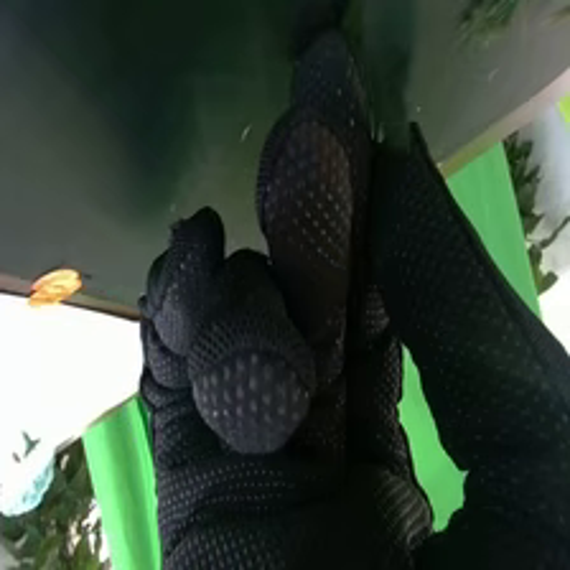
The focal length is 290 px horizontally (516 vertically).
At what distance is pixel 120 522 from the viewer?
121.1 centimetres

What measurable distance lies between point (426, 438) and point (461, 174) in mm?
659

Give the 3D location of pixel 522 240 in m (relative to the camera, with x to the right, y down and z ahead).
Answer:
(0.972, -0.098, 1.176)

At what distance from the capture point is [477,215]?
4.003ft

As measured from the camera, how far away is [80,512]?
2.292 meters

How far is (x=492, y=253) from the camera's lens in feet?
3.939

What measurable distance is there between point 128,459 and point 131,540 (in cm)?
19.0

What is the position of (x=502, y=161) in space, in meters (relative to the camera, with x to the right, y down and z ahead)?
(0.917, -0.291, 1.215)

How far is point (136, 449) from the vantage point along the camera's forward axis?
1250mm

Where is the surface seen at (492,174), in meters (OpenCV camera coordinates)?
(0.877, -0.262, 1.221)

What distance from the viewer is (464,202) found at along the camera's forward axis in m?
1.232

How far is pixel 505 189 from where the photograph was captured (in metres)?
1.204

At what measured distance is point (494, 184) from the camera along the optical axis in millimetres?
1216

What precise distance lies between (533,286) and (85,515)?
122.92 inches

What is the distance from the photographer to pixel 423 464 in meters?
1.164
